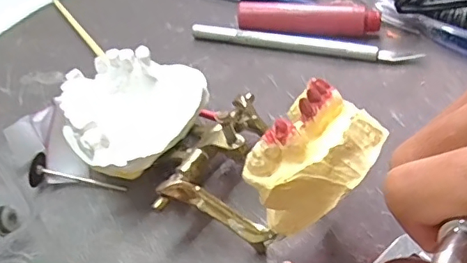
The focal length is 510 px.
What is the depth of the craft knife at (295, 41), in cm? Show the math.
Edges: (192, 30), (419, 59)
Actual span across the line of sight: about 13.9 cm
Span in pixels = sqrt((419 - 192)^2 + (59 - 30)^2) = 229 px
Distance from the camera = focal length * actual span / span in pixels = 510 * 13.9 / 229 = 31.0 cm
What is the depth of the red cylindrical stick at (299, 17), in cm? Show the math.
Edges: (236, 16), (381, 22)
Actual span across the line of sight: about 9.0 cm
Span in pixels = sqrt((381 - 236)^2 + (22 - 16)^2) = 145 px
Distance from the camera = focal length * actual span / span in pixels = 510 * 9.0 / 145 = 31.7 cm
